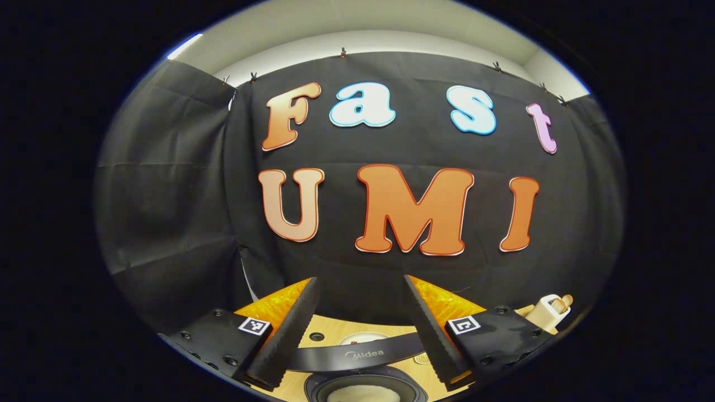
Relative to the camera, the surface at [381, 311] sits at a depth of 0.593 metres.
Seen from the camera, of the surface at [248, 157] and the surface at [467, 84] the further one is the surface at [248, 157].
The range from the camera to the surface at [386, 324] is 0.596 metres.
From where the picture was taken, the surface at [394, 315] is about 0.581 metres away.
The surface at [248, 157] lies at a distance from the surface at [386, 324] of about 1.055 metres.
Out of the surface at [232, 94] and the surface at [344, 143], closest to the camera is the surface at [344, 143].
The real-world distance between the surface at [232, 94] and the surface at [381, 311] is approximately 1.487 metres.
